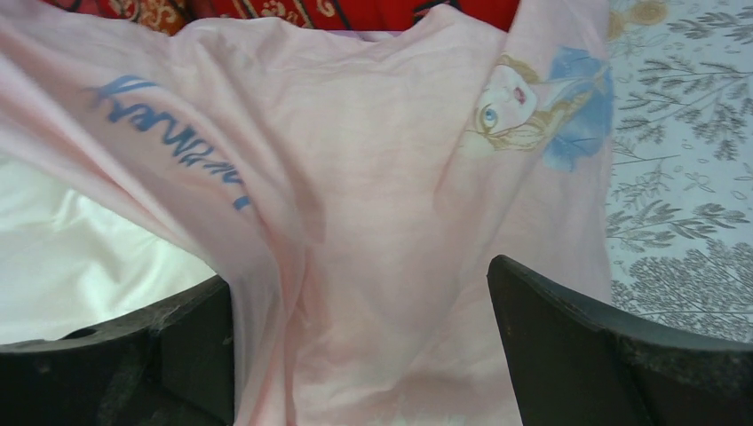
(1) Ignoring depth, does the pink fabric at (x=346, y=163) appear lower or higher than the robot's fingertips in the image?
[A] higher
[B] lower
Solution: [A] higher
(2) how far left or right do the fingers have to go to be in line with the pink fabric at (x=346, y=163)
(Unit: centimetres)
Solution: Left by 1.5 cm.
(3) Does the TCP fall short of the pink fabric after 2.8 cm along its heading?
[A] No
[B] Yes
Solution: [B] Yes
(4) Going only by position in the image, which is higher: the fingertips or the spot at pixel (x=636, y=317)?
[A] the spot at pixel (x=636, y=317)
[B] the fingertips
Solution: [B] the fingertips
